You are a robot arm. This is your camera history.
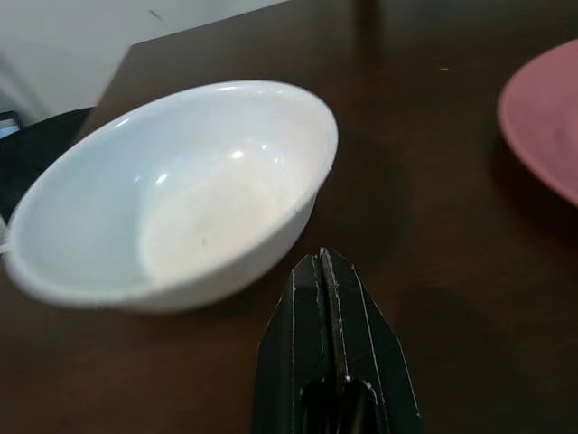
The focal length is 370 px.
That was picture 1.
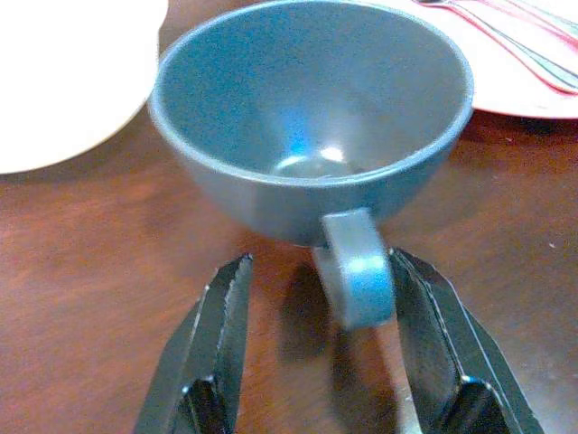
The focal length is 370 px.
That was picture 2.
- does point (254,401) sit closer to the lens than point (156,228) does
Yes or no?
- yes
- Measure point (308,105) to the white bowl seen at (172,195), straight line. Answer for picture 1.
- around 103 mm
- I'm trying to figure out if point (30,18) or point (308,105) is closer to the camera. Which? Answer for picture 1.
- point (308,105)
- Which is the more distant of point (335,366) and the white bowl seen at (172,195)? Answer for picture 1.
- the white bowl seen at (172,195)
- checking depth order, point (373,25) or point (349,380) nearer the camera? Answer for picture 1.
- point (349,380)
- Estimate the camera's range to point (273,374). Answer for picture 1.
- around 67 mm
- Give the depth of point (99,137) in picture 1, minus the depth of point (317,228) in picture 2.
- 110 mm
